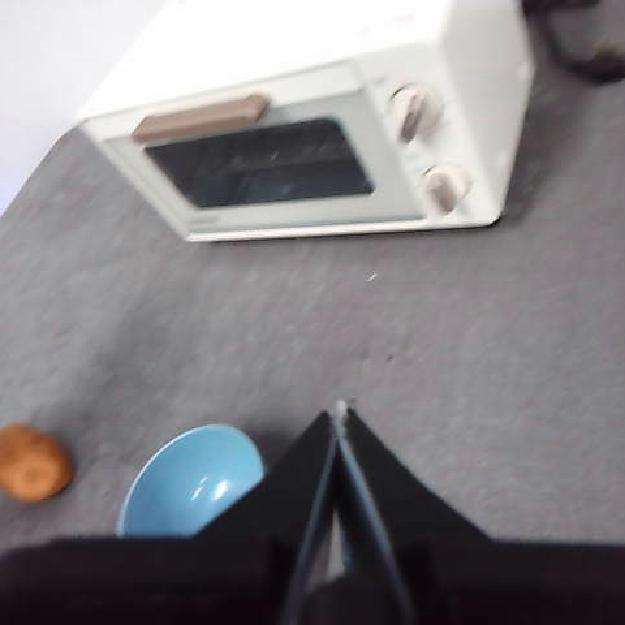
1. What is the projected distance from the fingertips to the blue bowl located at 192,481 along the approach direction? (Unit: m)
0.276
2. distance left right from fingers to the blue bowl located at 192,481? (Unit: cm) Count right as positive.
-12.0
